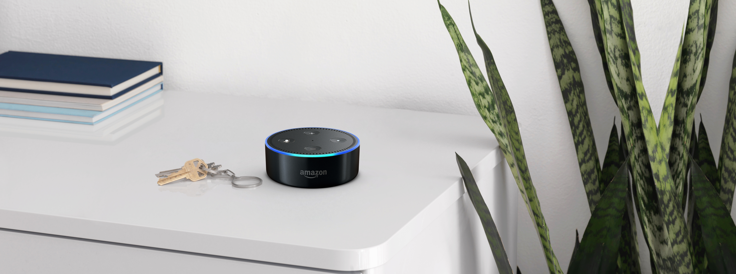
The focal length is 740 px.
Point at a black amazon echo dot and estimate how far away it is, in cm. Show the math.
Location: (312, 157)
Endpoints: (266, 157), (358, 157)
Apparent span = 358 − 266 = 92 px
Actual span ≈ 8.2 cm
Depth = focal length × actual span ÷ apparent span = 740 × 8.2 ÷ 92 = 66.0 cm
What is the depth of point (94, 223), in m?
0.587
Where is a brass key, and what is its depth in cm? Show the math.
Location: (187, 172)
Endpoints: (158, 182), (207, 166)
Apparent span = √((207 − 158)² + (182 − 166)²) = 52 px
Actual span ≈ 4.7 cm
Depth = focal length × actual span ÷ apparent span = 740 × 4.7 ÷ 52 = 66.9 cm
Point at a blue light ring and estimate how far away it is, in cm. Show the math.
Location: (313, 155)
Endpoints: (266, 145), (360, 144)
Apparent span = √((360 − 266)² + (145 − 144)²) = 94 px
Actual span ≈ 8.6 cm
Depth = focal length × actual span ÷ apparent span = 740 × 8.6 ÷ 94 = 67.7 cm
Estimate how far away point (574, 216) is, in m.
0.937
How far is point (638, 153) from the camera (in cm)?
75.0
